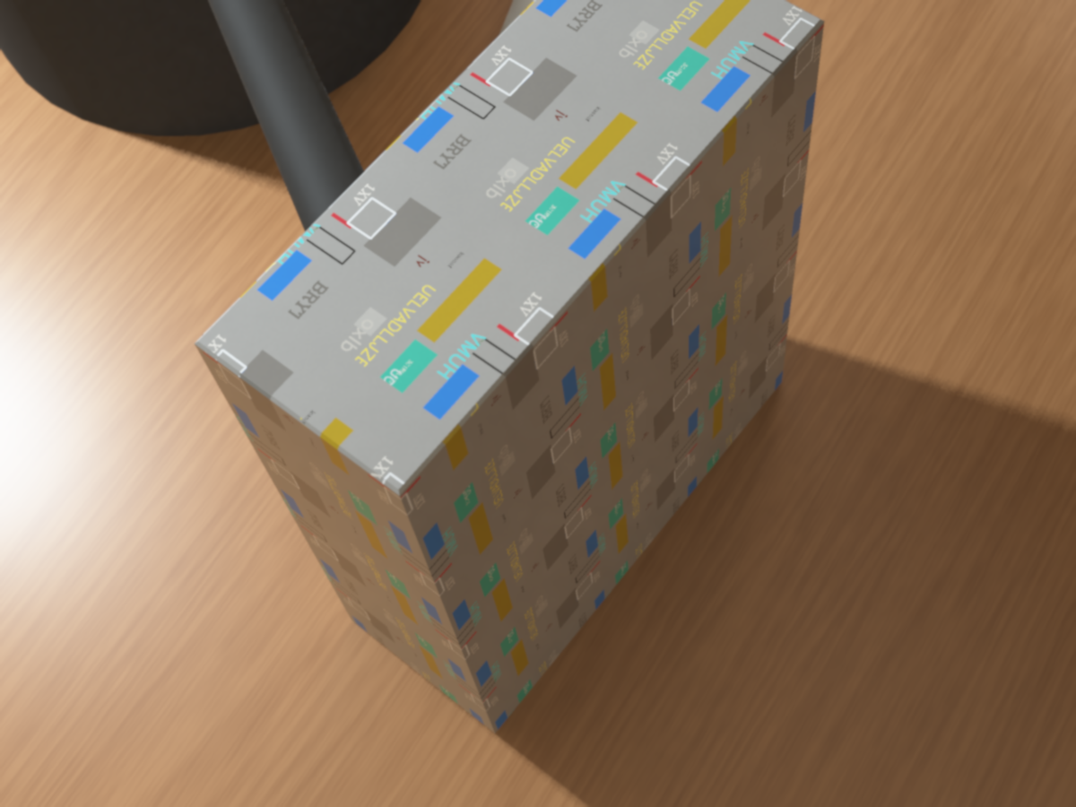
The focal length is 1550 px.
**Question:** Which is the more faraway one, the spot at (737, 429) or the box near (533, 325)?
A. the spot at (737, 429)
B. the box near (533, 325)
**Answer:** A.

**Question:** What's the distance to the spot at (468, 713) from the camera position?
A. 498 millimetres
B. 1050 millimetres
**Answer:** A.

**Question:** What's the distance to the spot at (538, 165) from the camera position?
A. 582 millimetres
B. 363 millimetres
C. 226 millimetres
D. 933 millimetres
**Answer:** B.

**Question:** Depth reading at the spot at (751, 672)?
A. 496 millimetres
B. 930 millimetres
C. 1743 millimetres
D. 265 millimetres
**Answer:** A.

